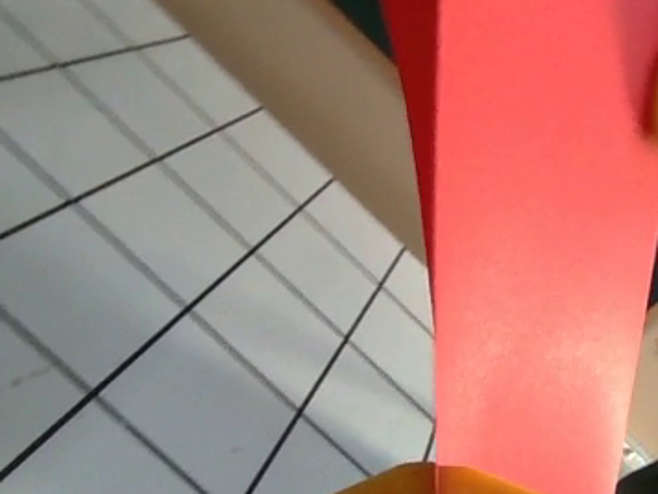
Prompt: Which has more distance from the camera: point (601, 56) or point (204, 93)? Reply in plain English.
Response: Point (204, 93) lies farther out.

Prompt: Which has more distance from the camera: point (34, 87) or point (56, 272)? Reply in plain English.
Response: Point (34, 87) lies farther out.

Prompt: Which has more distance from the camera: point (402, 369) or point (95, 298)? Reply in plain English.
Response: Point (402, 369) lies farther out.

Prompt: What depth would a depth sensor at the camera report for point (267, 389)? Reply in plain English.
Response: Depth: 19.2 inches.

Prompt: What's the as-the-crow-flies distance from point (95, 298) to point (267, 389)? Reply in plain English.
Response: 4.8 inches or so.

